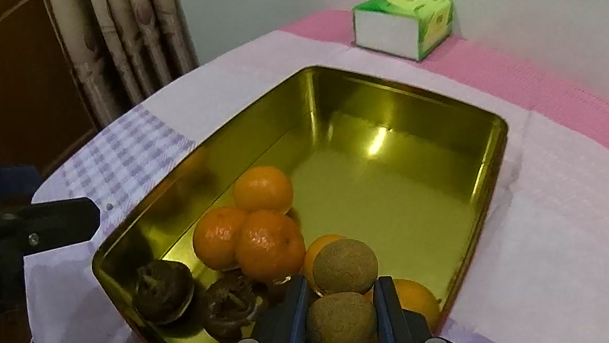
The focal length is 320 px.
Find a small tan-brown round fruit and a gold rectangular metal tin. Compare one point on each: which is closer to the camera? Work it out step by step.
Small tan-brown round fruit: pixel (346, 265), depth ≈ 11.8 cm
Gold rectangular metal tin: pixel (395, 167), depth ≈ 23.8 cm
Compare the depths: 11.8 < 23.8
Closer to the camera: small tan-brown round fruit
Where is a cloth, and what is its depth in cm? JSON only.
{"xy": [582, 284], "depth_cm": 16.3}
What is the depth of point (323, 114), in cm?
28.5
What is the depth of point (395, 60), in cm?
36.4
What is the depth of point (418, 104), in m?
0.23
